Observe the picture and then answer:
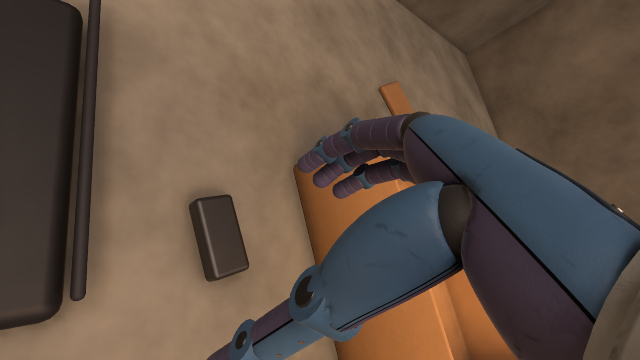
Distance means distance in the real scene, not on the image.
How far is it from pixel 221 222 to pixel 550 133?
208.8 centimetres

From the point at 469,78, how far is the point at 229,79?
190.3 centimetres

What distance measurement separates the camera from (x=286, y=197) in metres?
0.589

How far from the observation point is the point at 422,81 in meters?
1.352

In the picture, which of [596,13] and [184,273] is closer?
[184,273]

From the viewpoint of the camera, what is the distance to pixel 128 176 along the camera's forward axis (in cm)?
41.0

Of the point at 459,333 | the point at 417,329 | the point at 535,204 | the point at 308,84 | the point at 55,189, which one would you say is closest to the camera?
the point at 535,204

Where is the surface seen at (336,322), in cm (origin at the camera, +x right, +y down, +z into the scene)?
(0.5, 4.6, 9.8)

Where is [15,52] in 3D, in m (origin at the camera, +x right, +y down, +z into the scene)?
(-0.343, -0.144, 0.341)

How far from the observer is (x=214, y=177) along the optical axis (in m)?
0.497

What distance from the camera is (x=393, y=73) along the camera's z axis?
1.155 metres

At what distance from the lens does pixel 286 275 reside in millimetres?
530

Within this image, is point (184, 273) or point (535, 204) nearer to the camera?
point (535, 204)

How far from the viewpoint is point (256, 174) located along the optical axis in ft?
1.830

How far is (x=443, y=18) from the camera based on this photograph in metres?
1.704

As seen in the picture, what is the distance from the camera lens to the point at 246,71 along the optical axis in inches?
24.68

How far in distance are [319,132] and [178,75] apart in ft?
1.070

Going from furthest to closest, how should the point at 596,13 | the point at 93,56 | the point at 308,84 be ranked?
the point at 596,13, the point at 308,84, the point at 93,56

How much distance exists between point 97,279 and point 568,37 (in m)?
2.397

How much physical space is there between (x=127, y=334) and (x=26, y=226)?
0.160 meters

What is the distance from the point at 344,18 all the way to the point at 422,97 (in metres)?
0.482

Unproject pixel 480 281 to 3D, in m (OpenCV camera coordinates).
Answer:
(0.037, 0.024, 0.070)

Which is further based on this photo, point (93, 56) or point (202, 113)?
point (202, 113)
